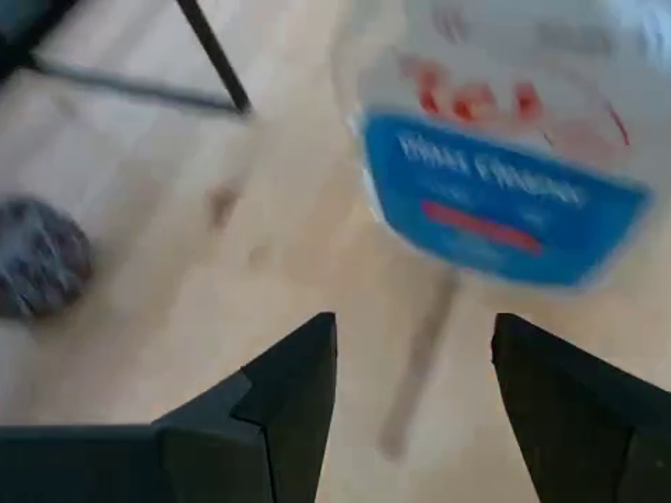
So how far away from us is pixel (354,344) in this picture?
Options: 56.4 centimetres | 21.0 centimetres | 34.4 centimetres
21.0 centimetres
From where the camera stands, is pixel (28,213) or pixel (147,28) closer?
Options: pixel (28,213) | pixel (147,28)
pixel (28,213)
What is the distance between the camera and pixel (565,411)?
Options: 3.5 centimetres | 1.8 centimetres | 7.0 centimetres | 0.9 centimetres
7.0 centimetres
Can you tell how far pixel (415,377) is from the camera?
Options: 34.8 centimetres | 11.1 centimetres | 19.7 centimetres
19.7 centimetres
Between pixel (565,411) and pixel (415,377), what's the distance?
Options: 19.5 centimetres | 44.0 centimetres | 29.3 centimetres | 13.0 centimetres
13.0 centimetres
